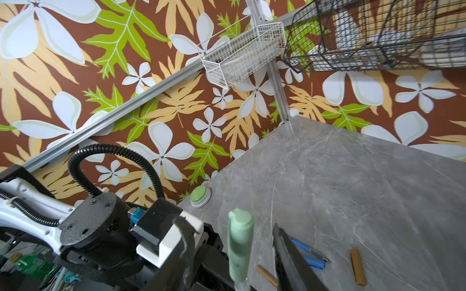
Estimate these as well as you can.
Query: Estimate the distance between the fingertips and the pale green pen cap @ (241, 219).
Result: 23 mm in a straight line.
